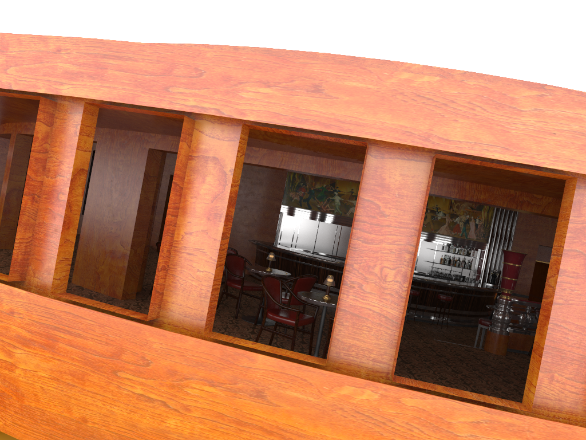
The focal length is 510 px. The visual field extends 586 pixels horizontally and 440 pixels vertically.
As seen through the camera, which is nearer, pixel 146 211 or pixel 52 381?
pixel 52 381

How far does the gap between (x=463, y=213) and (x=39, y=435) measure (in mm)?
13552

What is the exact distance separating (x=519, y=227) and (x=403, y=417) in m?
13.2

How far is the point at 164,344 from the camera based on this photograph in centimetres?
339

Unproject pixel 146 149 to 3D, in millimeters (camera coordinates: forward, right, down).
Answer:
(6743, -1951, -1025)

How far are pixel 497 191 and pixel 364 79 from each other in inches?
123

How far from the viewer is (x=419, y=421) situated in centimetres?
308

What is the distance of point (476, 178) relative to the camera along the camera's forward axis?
5242 millimetres

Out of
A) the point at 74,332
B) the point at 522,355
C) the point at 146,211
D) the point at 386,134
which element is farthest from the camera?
the point at 522,355

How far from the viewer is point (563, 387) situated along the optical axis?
3.20 meters

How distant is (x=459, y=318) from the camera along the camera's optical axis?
1295 cm

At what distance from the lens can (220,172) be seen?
11.7ft

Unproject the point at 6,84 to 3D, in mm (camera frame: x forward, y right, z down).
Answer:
(3929, -2218, -1103)

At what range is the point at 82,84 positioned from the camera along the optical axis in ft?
12.0

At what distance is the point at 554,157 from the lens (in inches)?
118

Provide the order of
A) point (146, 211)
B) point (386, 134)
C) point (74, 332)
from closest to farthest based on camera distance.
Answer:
point (386, 134)
point (74, 332)
point (146, 211)

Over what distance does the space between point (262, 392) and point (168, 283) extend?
3.40 ft

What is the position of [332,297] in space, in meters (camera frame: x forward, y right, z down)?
(5.56, 0.43, 0.77)

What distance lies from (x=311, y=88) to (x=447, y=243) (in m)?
12.8

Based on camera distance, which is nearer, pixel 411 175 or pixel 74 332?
pixel 411 175

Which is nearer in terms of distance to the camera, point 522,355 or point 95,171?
point 95,171

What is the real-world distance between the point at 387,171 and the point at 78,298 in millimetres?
2438

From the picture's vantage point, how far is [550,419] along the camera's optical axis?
3.21 meters
